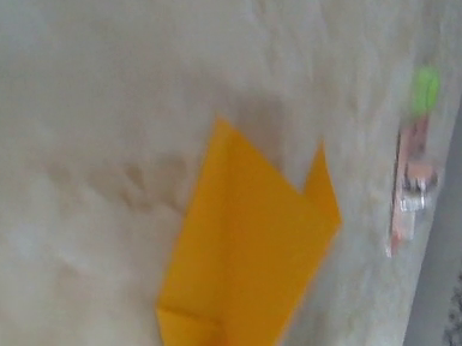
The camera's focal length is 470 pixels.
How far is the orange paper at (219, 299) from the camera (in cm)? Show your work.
True size ≈ 6.2 cm
Opposite edges: (165, 282), (288, 322)
Size in pixels = √((288 - 165)² + (322 - 282)²) = 129 px
Distance = focal length · true size / size in pixels = 470 · 6.2 / 129 = 22.6 cm
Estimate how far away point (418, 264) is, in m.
0.639
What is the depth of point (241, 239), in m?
0.240
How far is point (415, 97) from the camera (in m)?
0.470
